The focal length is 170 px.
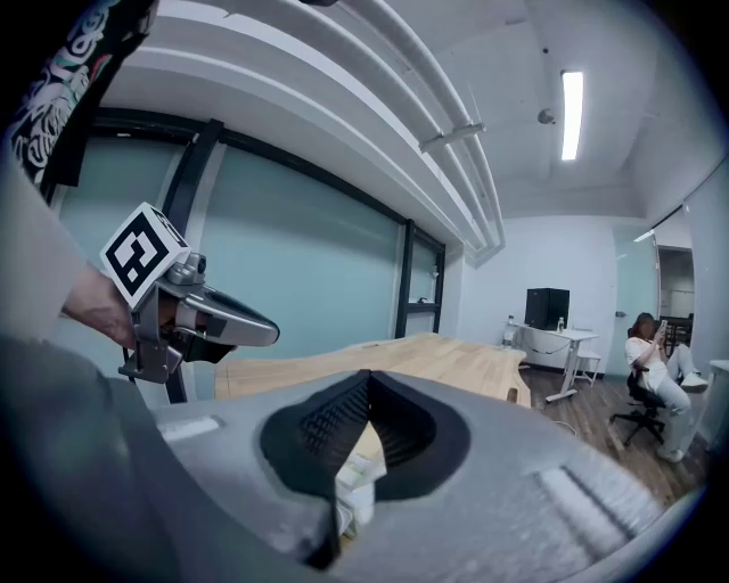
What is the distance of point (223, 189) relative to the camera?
688 mm

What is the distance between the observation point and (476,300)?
2869 millimetres

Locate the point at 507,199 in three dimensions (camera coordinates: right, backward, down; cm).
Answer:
(269.2, -257.1, -168.8)

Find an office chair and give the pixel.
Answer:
(646,396)

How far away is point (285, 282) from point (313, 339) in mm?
440

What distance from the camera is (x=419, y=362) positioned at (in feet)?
2.399

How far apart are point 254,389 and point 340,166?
123.2cm

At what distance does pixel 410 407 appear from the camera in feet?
0.213

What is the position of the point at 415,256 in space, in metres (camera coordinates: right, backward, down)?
(0.565, -1.991, -0.364)

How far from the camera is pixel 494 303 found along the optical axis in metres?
2.625

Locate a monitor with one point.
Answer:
(547, 306)

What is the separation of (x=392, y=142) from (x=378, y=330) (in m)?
1.535

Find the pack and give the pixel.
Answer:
(354, 485)

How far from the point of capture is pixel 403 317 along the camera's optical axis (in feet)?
5.532

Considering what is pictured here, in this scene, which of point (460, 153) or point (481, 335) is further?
point (481, 335)

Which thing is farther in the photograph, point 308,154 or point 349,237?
point 349,237

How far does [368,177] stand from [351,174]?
0.119 metres

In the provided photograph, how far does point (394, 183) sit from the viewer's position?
3.698 feet

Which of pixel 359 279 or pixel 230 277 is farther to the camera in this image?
pixel 359 279

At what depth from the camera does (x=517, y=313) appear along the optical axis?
7.633 ft
